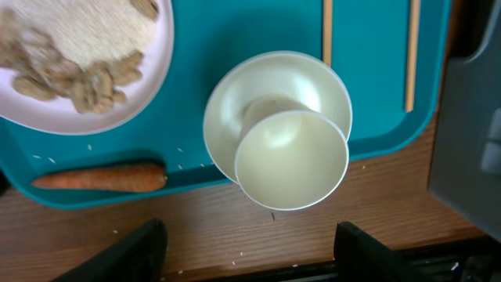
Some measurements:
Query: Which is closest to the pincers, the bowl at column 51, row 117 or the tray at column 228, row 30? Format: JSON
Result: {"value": "tray"}
